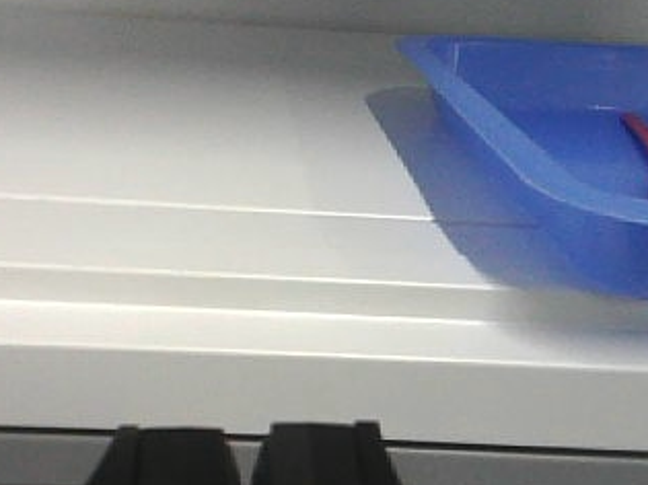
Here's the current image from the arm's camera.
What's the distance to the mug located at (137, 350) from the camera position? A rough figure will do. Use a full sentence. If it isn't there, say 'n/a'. n/a
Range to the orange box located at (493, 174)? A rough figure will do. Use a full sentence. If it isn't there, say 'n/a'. n/a
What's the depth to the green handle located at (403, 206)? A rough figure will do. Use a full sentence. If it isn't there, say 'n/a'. n/a
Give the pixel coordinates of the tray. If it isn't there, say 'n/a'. (579, 231)
